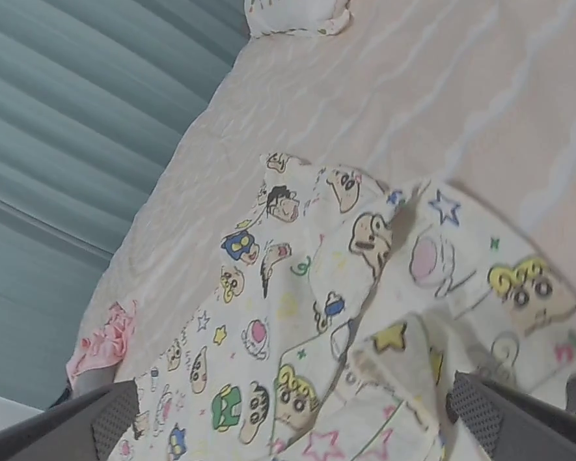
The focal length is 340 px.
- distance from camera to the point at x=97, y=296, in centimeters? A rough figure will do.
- ~142 cm
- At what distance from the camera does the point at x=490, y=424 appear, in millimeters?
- ~70 mm
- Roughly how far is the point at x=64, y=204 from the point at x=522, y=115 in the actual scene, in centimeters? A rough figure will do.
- ~183 cm
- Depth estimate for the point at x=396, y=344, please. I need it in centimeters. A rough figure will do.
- ~15 cm
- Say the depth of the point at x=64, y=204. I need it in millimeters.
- ~1497 mm
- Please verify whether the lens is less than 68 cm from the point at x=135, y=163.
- no
